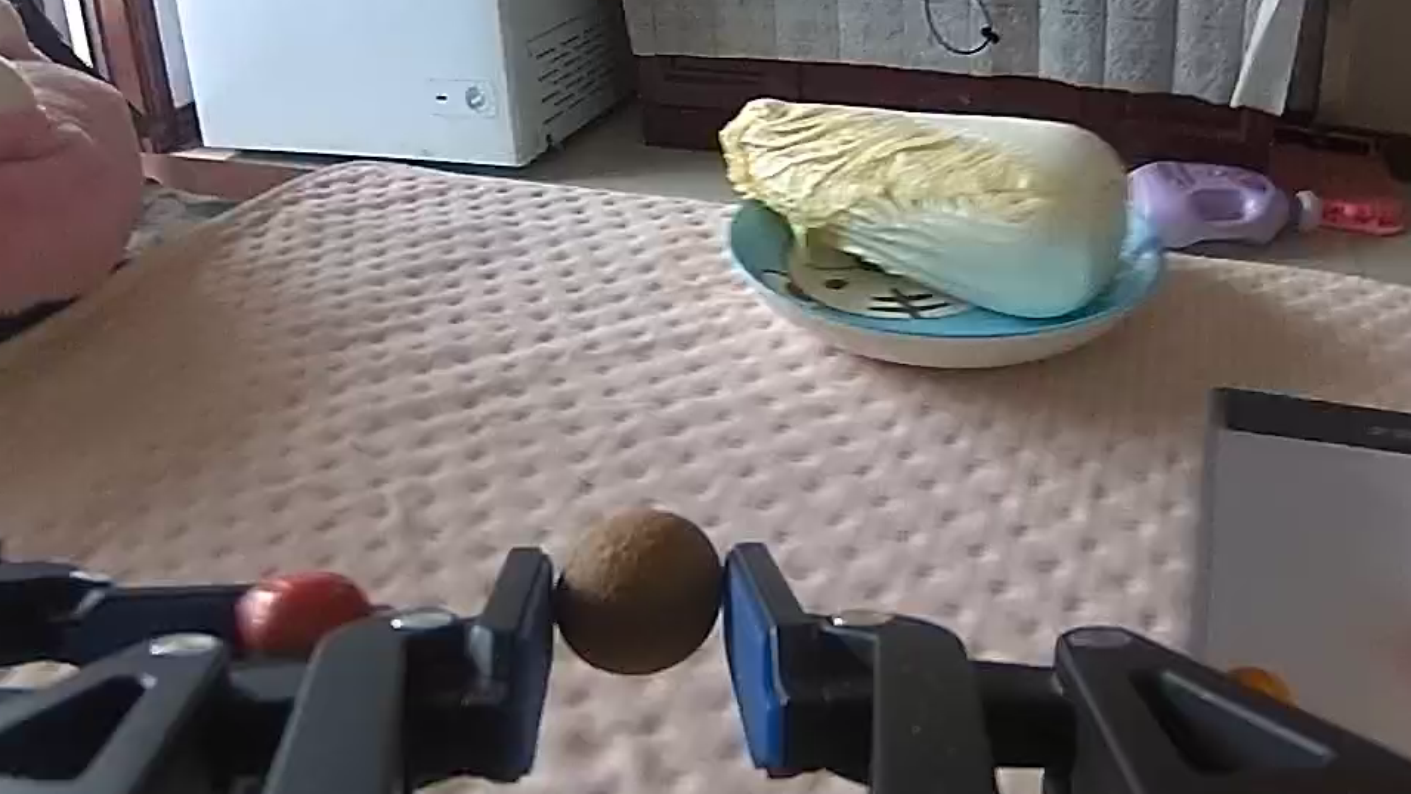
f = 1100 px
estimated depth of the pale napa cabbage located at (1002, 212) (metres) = 0.436
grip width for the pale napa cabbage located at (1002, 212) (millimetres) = 74
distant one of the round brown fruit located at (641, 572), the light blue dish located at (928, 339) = light blue dish
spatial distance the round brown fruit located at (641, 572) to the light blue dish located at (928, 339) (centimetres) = 31.0
